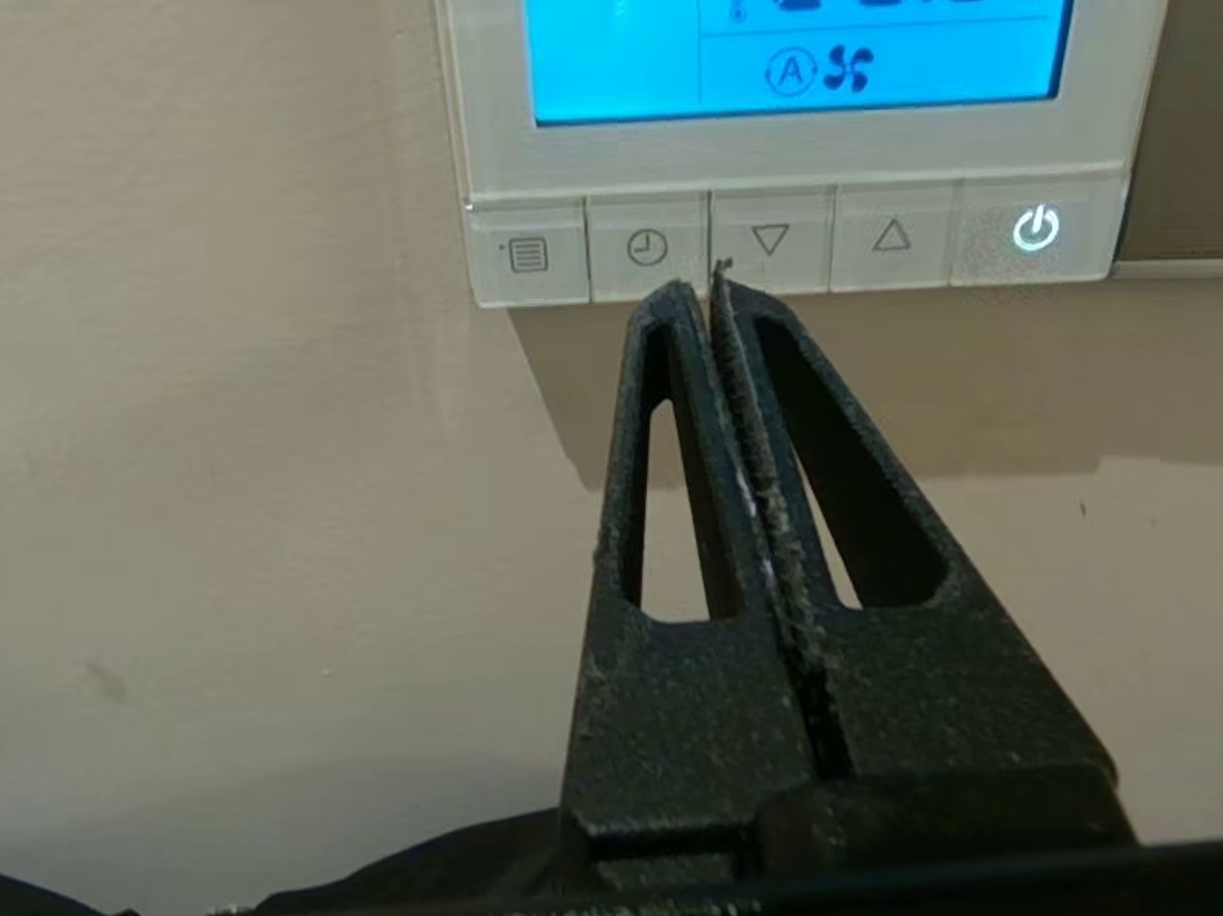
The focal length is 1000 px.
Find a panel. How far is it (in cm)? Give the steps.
Location: (809, 160)
Opposite edges: (452, 60), (1154, 60)
Span in pixels = 1154 - 452 = 702 px
Real span ≈ 8.1 cm
Distance from the camera = focal length * real span / span in pixels = 1000 * 8.1 / 702 = 11.5 cm
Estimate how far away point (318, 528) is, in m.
0.171
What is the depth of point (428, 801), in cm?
20.7
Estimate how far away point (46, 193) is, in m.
0.141
